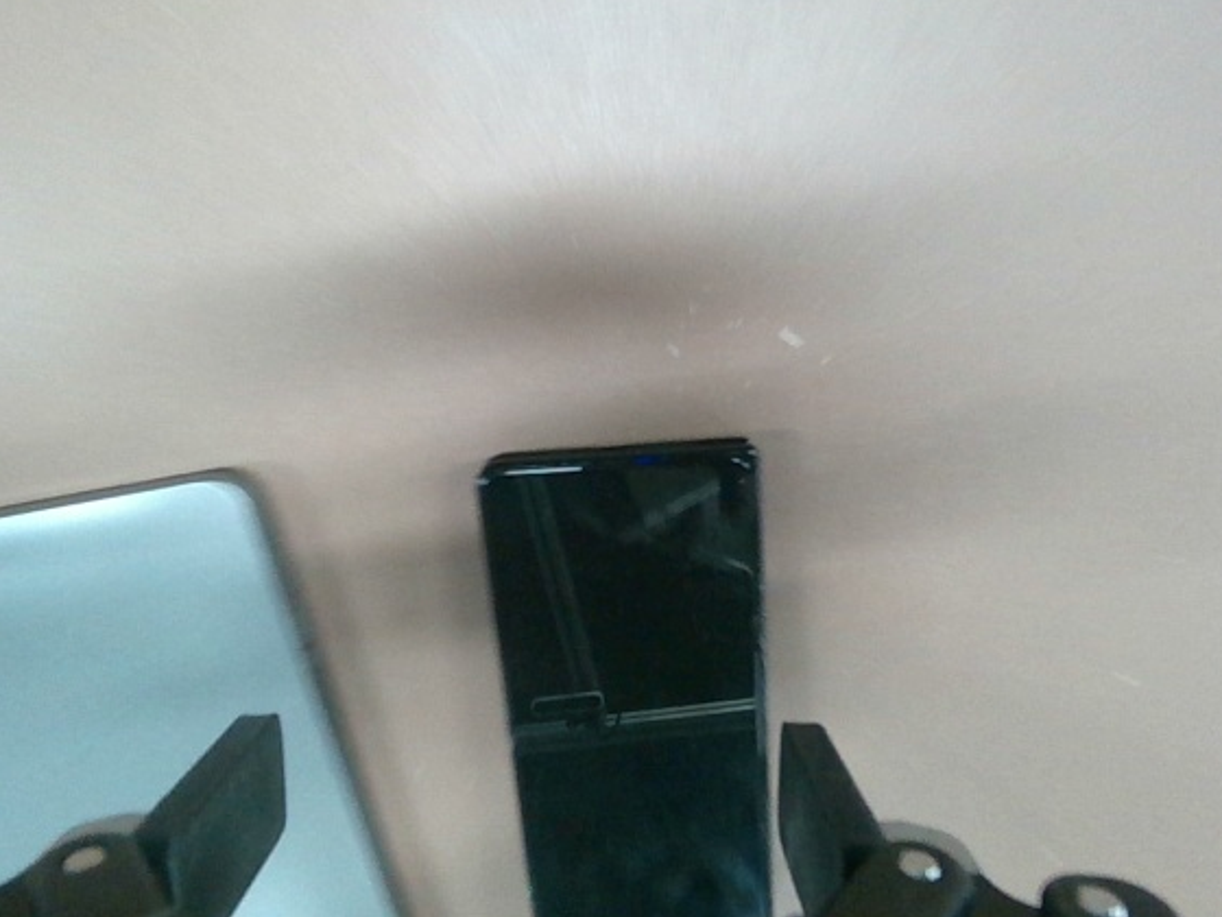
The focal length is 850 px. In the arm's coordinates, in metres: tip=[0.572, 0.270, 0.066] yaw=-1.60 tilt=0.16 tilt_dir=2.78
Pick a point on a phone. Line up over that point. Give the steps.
Phone: at (623, 551)
Where the gripper would land: (565, 598)
Error right in the picture ≈ 0.015 m
Error up in the picture ≈ 0.013 m
Picture right, in the arm's axes = (cos(yaw), sin(yaw)) = (cos(-1.60), sin(-1.60)) = (-0.029, -1.000)
Picture up, in the arm's axes = (-sin(yaw), cos(yaw)) = (1.000, -0.029)
Move = error right × picture right + error up × picture up = 0.015 × (-0.029, -1.000) + 0.013 × (1.000, -0.029) = (0.013, -0.015) m
New position = tip + move = (0.572, 0.270) + (0.013, -0.015) = (0.585, 0.255) m
Distance to move = √(0.013² + (-0.015)²) = 0.01985 m
Lined up before the move (within 0.02 m)? 0.01985 < 0.02, so yes
